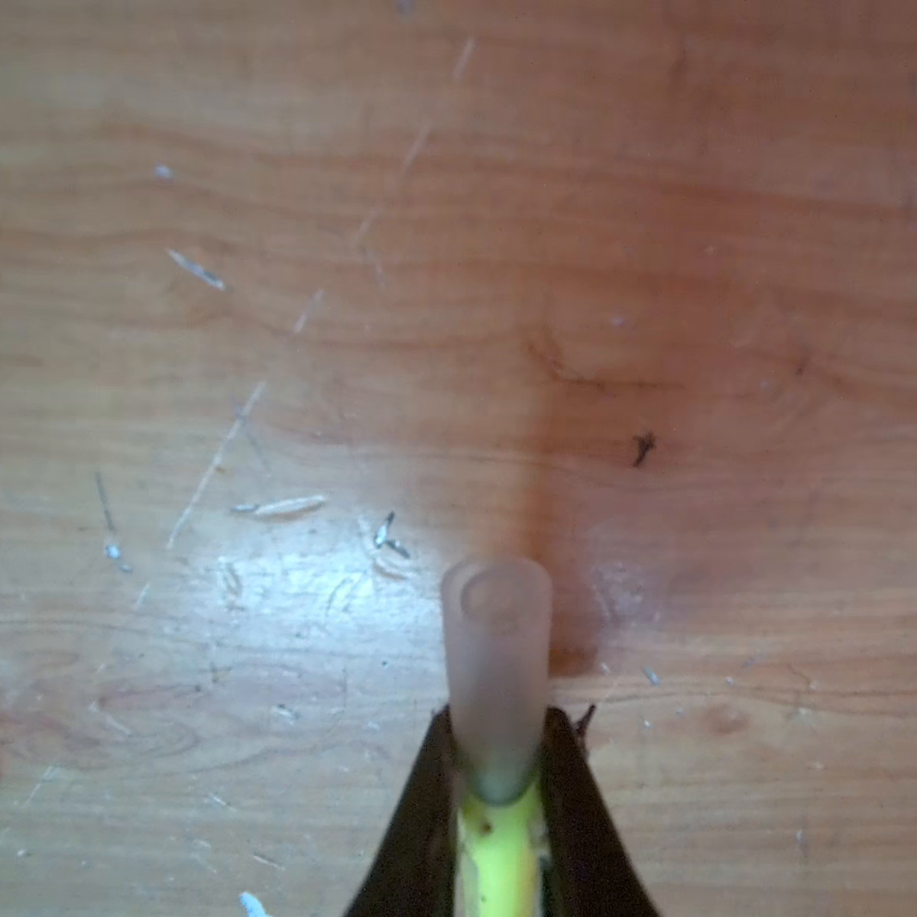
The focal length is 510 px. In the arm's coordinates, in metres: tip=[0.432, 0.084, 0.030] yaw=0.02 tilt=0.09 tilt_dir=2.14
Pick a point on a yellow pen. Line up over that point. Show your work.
Yellow pen: pixel (497, 862)
Going straight down, the gripper lands at: (493, 737)
Offset right in the picture: about 0.001 m
Offset up in the picture: about -0.007 m
Picture right, in the arm's axes = (cos(yaw), sin(yaw)) = (cos(0.02), sin(0.02)) = (1.000, 0.020)
Picture up, in the arm's axes = (-sin(yaw), cos(yaw)) = (-0.020, 1.000)
Move = offset right * picture right + offset up * picture up = 0.001 * (1.000, 0.020) + (-0.007) * (-0.020, 1.000) = (0.001, -0.007) m
Goal = tip + move = (0.432, 0.084) + (0.001, -0.007) = (0.433, 0.077) m
Distance to move = sqrt(0.001^2 + (-0.007)^2) = 0.007 m
Already lined up (within 0.02 m)? 0.007 < 0.02, so yes
